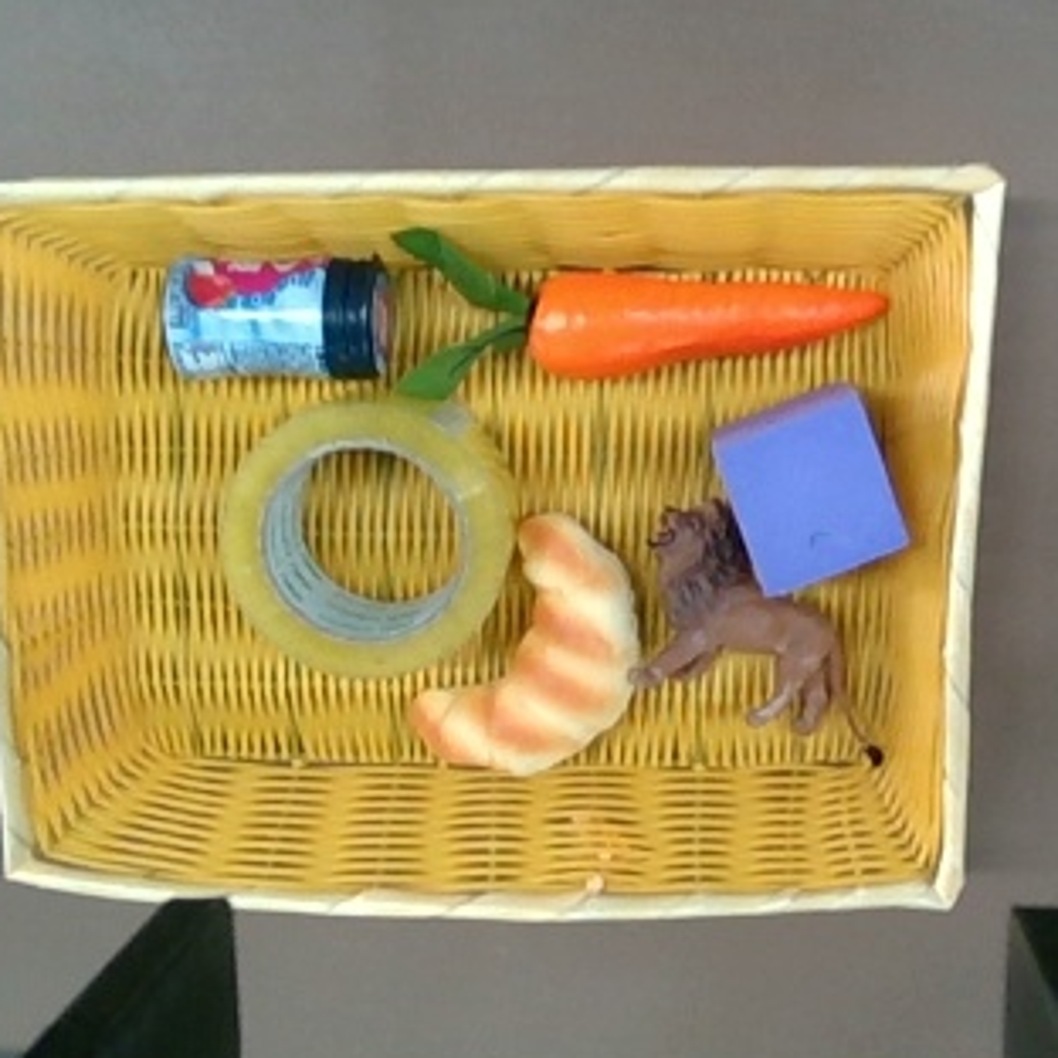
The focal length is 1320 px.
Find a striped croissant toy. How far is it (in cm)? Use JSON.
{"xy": [537, 662], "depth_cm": 53.5}
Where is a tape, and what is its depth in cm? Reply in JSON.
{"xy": [249, 527], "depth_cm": 50.7}
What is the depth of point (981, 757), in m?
0.575
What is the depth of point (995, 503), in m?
0.557
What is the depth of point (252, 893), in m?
0.524
